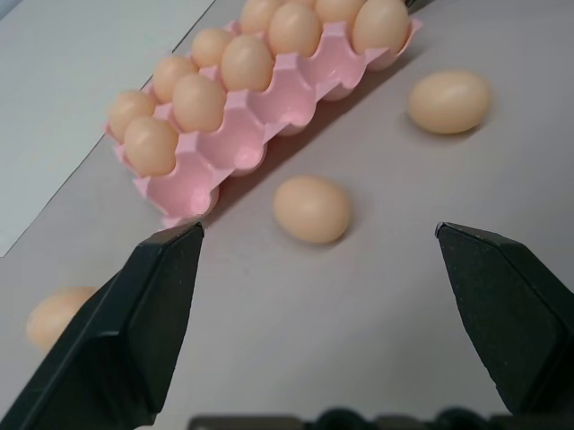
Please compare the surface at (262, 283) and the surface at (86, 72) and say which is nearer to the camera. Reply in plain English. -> The nearer one is the surface at (262, 283).
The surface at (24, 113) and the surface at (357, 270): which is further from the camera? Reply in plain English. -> Farther: the surface at (24, 113)
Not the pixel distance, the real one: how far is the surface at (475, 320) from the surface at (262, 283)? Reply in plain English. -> approx 14.1 cm
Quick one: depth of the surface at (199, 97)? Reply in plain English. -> Its depth is about 24.4 cm.
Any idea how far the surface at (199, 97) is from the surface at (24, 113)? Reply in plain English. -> I get 26.3 cm.
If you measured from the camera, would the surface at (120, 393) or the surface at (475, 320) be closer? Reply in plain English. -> Pretty sure it's the surface at (120, 393).
